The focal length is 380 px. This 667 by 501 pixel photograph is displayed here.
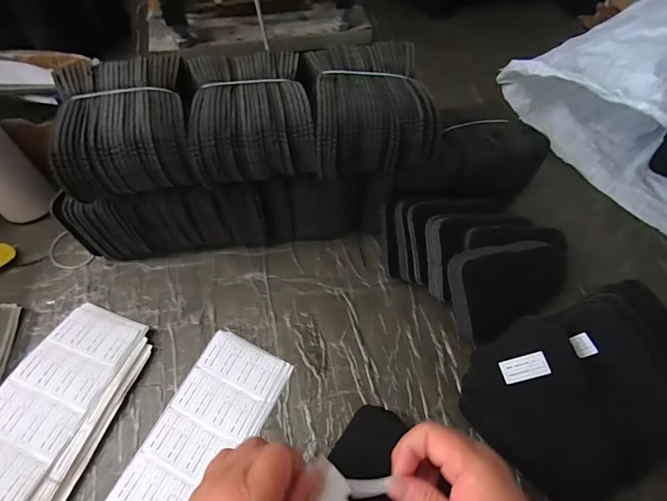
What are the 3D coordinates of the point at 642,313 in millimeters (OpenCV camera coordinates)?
(293, 60, 358)

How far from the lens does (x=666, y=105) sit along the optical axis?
42.9 centimetres

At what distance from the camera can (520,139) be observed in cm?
43.7

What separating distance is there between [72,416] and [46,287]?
0.164 m

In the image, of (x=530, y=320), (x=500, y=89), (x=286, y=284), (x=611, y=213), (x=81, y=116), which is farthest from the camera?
(x=500, y=89)

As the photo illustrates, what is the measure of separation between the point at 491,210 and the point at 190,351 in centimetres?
36.6

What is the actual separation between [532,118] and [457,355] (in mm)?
394

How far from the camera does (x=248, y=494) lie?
0.223 metres

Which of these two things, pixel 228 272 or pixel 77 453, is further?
pixel 228 272

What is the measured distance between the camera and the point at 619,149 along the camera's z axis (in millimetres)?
551

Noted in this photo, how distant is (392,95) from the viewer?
1.186ft

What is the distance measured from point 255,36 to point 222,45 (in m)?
0.058

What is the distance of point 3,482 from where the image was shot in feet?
1.036

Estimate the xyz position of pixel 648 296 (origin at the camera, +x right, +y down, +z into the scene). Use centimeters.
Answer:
(32.1, 4.7, 38.5)

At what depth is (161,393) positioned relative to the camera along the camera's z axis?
379 mm

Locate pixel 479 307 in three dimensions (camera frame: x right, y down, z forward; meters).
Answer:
(0.147, 0.058, 0.381)

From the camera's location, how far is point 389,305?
43.5cm

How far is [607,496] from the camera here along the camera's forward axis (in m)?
0.332

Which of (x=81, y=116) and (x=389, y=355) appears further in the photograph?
(x=389, y=355)

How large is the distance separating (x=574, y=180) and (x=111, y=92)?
57.0cm

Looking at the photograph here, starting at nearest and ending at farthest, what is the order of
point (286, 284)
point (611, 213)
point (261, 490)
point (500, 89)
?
point (261, 490) → point (286, 284) → point (611, 213) → point (500, 89)

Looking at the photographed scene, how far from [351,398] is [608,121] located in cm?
56.8

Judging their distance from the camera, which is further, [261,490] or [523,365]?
[523,365]
